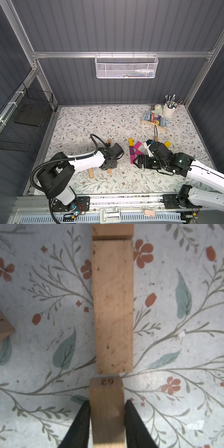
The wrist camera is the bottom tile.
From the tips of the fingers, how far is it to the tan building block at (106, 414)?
1.3 cm
